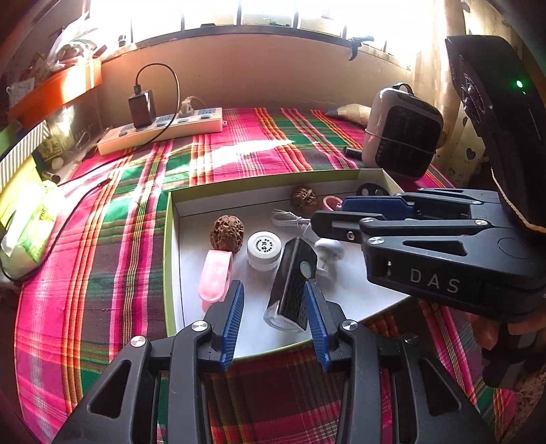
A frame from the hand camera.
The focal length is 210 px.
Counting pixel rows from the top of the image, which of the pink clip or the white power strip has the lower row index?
The white power strip

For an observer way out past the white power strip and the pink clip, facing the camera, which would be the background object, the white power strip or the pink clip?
The pink clip

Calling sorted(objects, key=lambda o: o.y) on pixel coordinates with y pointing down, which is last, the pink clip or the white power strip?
The pink clip

